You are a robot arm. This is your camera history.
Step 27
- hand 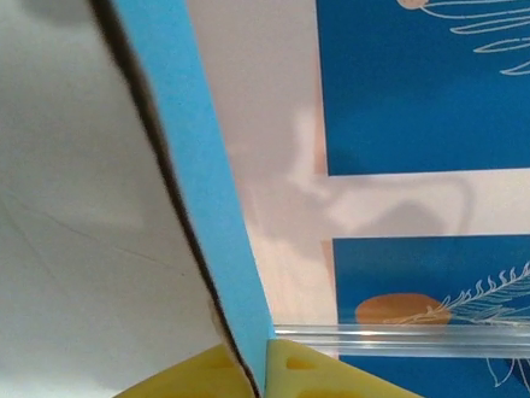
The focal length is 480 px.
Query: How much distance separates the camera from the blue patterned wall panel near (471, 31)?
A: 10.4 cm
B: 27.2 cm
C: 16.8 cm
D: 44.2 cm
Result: D
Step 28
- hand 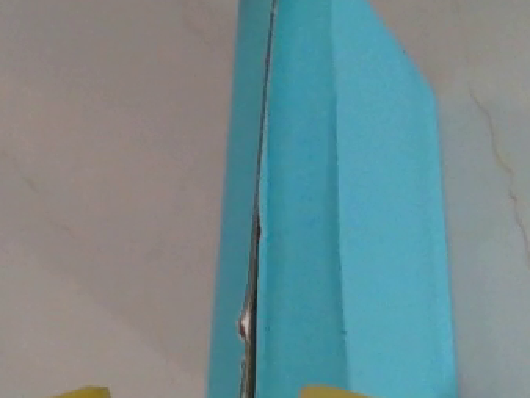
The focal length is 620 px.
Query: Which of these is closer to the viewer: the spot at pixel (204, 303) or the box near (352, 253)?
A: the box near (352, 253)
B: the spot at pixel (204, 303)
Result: A
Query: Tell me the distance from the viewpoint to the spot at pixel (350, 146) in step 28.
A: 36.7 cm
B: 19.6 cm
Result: B
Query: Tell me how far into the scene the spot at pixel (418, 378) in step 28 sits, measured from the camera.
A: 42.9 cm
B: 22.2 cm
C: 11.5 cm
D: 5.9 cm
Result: B
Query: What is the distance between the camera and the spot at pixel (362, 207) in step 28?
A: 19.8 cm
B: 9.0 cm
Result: A
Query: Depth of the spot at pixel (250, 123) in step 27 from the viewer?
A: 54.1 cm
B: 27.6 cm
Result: A
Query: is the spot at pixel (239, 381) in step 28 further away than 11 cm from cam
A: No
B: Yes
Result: B
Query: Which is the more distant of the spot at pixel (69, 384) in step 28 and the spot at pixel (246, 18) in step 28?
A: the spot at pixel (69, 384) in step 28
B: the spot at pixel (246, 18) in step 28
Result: A
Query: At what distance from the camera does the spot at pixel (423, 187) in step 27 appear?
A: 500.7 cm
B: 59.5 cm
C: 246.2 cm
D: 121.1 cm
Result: B
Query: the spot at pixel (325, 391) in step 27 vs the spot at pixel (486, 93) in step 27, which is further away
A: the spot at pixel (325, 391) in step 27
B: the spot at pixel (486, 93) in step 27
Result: B
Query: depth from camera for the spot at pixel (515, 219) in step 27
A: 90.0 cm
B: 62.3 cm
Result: B
